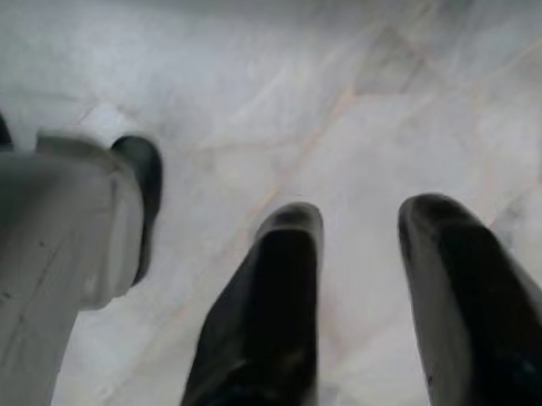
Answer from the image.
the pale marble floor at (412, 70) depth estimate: 59.9 cm
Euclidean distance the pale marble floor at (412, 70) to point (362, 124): 9.9 cm
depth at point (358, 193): 63.3 cm
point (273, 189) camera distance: 61.3 cm
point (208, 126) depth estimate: 58.2 cm
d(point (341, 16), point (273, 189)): 24.1 cm
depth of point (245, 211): 61.6 cm
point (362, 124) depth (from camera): 60.8 cm
